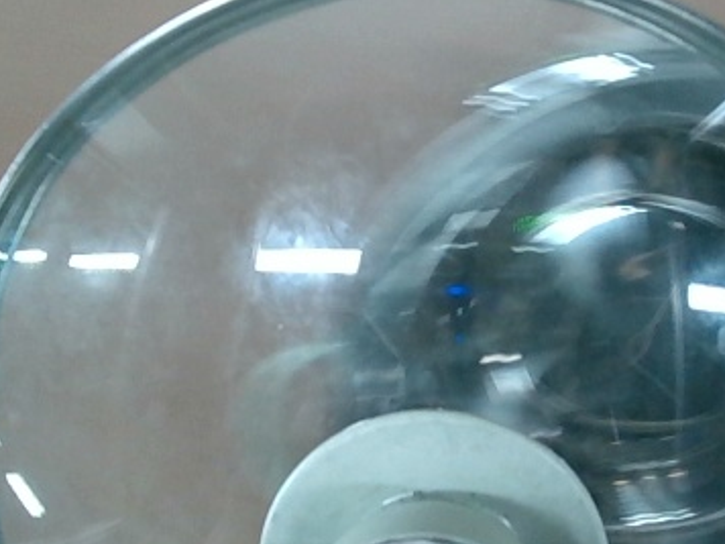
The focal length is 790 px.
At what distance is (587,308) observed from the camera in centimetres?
18.3

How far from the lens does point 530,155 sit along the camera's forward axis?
0.174 metres

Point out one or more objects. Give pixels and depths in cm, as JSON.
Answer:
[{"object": "lid", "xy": [168, 312], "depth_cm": 20.1}]

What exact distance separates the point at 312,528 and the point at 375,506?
0.013m

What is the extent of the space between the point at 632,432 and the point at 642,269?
42mm

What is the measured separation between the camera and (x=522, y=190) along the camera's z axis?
17.8 centimetres

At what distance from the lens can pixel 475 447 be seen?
14.4 centimetres

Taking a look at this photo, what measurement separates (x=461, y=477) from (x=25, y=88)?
1.165 ft

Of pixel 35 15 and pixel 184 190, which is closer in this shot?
pixel 184 190

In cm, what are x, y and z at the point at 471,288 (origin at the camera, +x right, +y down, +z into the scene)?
(2.6, 0.4, 18.5)

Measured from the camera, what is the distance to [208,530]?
0.210 metres

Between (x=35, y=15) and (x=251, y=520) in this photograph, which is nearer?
(x=251, y=520)

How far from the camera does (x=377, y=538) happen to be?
0.425ft

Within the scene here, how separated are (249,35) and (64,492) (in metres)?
0.121

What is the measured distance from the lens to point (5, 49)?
16.47 inches

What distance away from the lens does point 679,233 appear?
17.6cm

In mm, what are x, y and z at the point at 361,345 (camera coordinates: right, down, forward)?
(0, 18, 192)

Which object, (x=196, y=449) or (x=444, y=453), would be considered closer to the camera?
(x=444, y=453)
